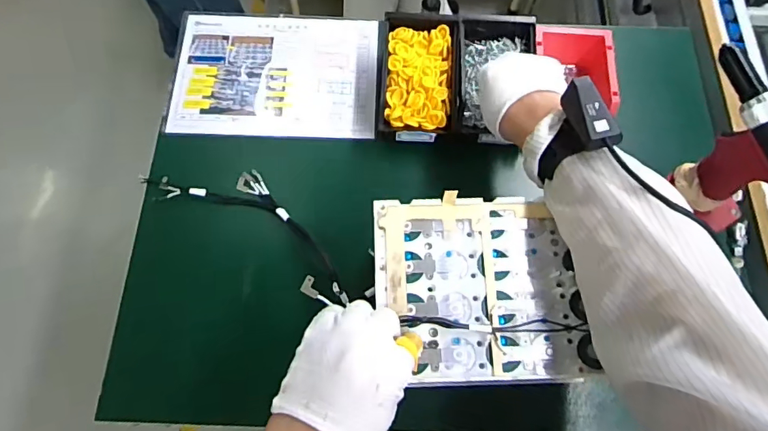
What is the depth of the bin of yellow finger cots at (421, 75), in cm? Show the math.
Edges: (419, 29), (415, 142)
Physical size ≈ 15.8 cm
Size in the image = √((419 - 415)² + (142 - 29)²) = 113 px
Focal length ≈ 490 px
Depth = focal length · physical size / size in the image = 490 · 15.8 / 113 = 68.5 cm
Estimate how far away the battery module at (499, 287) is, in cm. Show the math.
Edges: (373, 287), (576, 287)
Physical size ≈ 19.6 cm
Size in the image = 576 - 373 = 203 px
Depth = focal length · physical size / size in the image = 490 · 19.6 / 203 = 47.3 cm
